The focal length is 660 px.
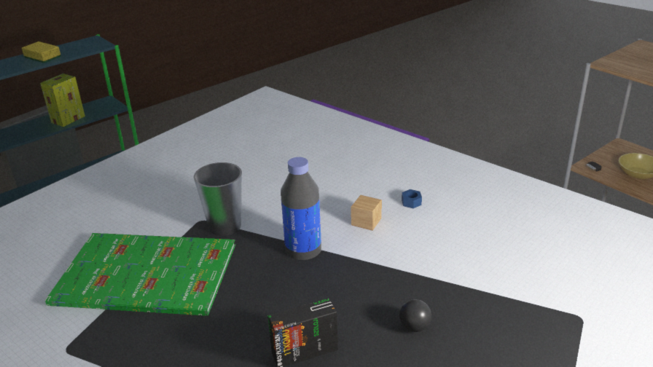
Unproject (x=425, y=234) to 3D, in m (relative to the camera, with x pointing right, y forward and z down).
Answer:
(0.161, 1.074, 0.083)

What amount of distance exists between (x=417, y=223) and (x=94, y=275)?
51.7cm

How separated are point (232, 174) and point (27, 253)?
35.1 cm

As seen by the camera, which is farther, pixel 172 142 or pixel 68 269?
pixel 172 142

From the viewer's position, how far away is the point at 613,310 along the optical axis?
0.913m

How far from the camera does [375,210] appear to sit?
42.49 inches

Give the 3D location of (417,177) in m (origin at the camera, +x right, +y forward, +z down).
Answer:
(0.168, 1.226, -0.011)

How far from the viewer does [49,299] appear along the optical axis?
95.4cm

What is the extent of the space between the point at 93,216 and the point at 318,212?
16.49 inches

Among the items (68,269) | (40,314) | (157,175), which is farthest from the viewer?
(157,175)

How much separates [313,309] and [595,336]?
0.376 meters

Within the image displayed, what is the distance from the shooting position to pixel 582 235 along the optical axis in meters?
1.059

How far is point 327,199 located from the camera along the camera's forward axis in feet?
3.842

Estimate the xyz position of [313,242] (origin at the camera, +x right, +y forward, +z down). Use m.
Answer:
(-0.021, 1.018, 0.091)

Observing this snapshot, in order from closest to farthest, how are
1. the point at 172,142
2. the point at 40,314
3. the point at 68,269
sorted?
the point at 40,314
the point at 68,269
the point at 172,142

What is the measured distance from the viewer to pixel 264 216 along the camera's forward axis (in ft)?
3.717

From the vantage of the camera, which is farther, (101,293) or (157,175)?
(157,175)

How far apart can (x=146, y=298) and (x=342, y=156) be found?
1.659 feet

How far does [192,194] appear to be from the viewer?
120.2cm

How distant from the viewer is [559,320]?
899 millimetres

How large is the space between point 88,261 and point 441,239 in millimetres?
555

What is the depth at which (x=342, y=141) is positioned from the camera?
4.438 feet
